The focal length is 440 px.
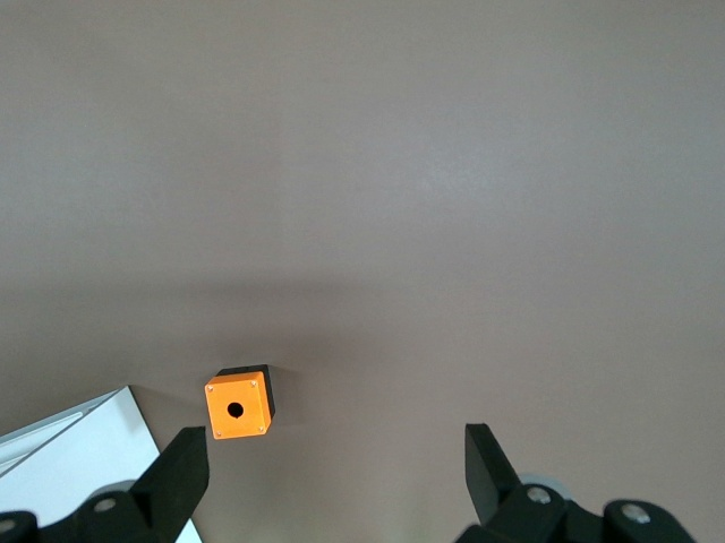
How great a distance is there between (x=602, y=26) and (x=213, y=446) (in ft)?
2.614

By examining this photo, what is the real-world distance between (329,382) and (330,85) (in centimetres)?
41.5

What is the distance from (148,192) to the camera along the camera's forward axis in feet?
1.995

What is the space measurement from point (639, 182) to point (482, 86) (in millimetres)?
251

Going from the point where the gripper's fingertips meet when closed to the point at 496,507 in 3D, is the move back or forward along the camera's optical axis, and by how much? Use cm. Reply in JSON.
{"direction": "back", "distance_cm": 4.9}

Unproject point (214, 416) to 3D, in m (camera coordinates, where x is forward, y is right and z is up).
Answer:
(0.583, -0.201, -0.192)

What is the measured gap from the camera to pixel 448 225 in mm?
604

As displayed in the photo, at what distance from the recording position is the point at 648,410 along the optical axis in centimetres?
63.2

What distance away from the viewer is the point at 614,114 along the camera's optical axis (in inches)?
22.84

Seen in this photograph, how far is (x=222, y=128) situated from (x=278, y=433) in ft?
1.459

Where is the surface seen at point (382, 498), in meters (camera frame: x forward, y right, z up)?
(0.659, 0.026, -0.341)

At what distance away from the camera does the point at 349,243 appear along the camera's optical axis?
0.611 m

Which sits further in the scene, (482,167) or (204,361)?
(204,361)

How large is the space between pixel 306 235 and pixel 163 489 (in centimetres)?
50.7

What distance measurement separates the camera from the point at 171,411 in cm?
64.8

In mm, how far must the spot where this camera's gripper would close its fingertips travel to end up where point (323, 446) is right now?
528

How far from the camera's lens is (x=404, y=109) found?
586 millimetres

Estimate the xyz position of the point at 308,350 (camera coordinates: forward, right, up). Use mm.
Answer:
(632, -81, -111)

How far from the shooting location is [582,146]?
0.586 metres

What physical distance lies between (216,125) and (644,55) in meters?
0.574

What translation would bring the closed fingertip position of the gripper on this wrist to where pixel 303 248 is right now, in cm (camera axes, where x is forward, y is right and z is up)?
(45.0, -7.6, 9.5)

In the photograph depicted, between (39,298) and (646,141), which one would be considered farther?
(39,298)

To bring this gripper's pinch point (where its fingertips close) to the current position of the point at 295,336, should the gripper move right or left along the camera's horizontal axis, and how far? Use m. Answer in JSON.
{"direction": "left", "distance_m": 0.090}

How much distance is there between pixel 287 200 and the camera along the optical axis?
1.986 feet
